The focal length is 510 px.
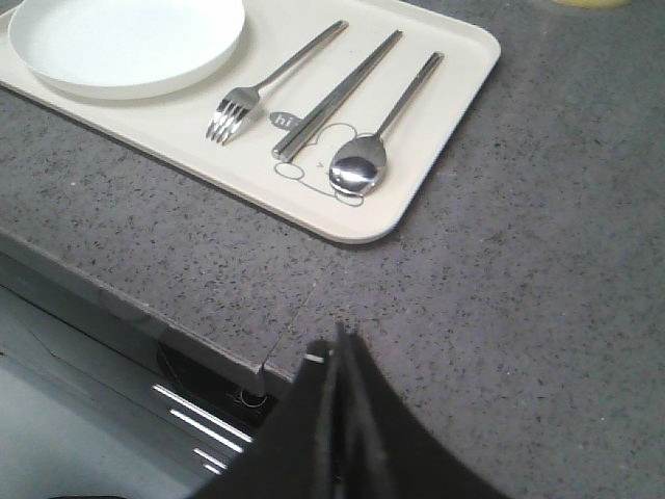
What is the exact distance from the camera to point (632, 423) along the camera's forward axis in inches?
10.30

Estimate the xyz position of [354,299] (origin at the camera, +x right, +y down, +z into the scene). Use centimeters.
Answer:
(1.5, 3.6, 29.7)

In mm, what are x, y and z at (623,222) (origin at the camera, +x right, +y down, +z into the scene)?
(195, -10, 341)

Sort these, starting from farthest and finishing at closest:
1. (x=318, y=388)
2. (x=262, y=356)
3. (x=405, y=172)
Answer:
(x=405, y=172) → (x=262, y=356) → (x=318, y=388)

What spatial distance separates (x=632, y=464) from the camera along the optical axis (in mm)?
250

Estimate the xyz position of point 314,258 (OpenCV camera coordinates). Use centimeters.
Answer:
(-0.9, 1.3, 31.3)

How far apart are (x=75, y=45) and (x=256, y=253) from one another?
257mm

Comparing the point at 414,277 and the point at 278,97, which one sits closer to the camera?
the point at 414,277

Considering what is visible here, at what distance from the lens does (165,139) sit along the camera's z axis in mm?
364

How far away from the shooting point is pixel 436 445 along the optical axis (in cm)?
7.3

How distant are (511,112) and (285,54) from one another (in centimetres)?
19.1

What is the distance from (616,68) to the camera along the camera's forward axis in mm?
448

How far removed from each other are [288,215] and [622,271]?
20.9 centimetres

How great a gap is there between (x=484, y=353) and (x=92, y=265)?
0.229 metres

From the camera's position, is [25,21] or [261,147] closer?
[261,147]

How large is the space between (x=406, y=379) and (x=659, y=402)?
5.18 inches

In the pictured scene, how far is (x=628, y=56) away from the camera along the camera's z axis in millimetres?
459

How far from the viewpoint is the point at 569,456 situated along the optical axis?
25.1cm

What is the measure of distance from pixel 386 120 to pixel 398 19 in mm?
152

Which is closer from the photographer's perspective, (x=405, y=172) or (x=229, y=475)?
(x=229, y=475)

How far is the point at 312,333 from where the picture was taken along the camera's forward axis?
283mm

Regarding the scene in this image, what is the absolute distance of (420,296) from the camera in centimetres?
30.0

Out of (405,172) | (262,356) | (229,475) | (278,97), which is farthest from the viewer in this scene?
(278,97)
